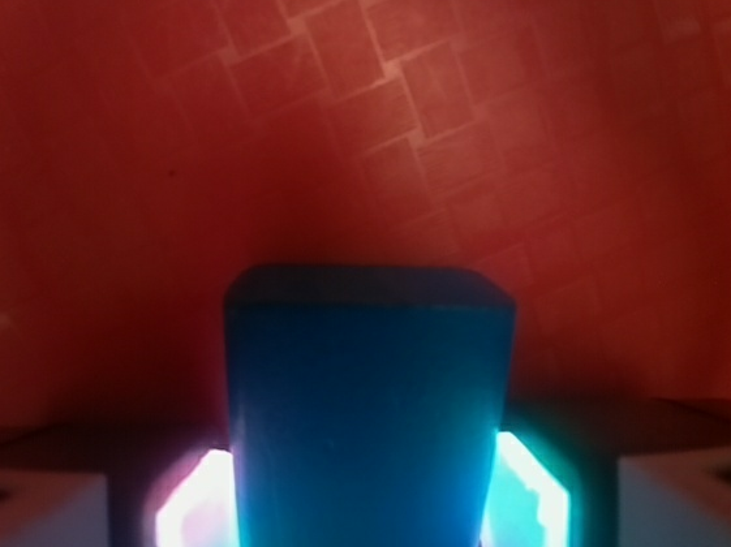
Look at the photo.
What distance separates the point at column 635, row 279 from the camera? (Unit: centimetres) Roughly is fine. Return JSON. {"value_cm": 7}
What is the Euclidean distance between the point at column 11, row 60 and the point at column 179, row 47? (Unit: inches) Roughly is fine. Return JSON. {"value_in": 1}
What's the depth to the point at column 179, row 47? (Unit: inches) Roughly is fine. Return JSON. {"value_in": 2}
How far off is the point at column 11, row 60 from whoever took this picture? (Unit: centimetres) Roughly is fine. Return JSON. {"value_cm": 5}
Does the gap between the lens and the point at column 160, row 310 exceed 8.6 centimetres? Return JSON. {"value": false}
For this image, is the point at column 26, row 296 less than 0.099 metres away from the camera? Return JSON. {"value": true}
